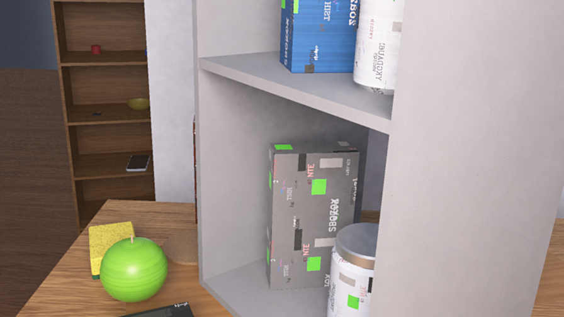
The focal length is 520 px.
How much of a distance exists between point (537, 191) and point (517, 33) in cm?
18.7

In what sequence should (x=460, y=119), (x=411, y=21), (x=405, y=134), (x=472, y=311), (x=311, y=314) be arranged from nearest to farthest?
1. (x=411, y=21)
2. (x=405, y=134)
3. (x=460, y=119)
4. (x=472, y=311)
5. (x=311, y=314)

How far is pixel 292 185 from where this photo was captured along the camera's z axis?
0.591 m

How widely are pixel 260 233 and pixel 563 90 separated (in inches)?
15.48

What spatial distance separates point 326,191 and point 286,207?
0.166ft

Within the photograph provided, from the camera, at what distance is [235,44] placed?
1.894ft

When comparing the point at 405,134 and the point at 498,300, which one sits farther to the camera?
the point at 498,300

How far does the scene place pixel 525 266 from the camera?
55.6 cm

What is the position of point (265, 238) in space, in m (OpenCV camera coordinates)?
(-0.023, 0.108, 0.699)

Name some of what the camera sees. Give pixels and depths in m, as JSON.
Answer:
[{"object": "box", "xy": [307, 209], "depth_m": 0.606}]

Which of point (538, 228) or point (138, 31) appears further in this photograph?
point (138, 31)

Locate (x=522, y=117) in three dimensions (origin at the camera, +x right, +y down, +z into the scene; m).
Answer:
(0.208, -0.035, 0.448)

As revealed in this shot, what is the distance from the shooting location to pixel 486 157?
1.417ft

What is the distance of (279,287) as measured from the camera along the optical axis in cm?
63.8

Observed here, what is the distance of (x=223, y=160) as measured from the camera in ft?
2.021

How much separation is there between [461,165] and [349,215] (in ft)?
0.739

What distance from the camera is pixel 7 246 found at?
2063 millimetres

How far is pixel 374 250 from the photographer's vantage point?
531 millimetres
